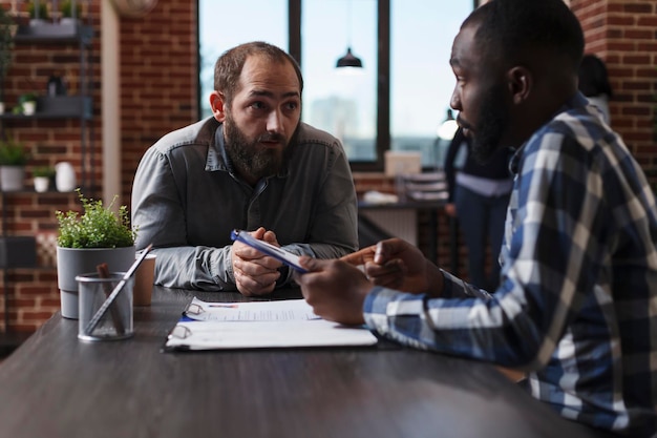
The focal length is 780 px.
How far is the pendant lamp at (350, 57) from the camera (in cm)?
528.1
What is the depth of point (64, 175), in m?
4.445
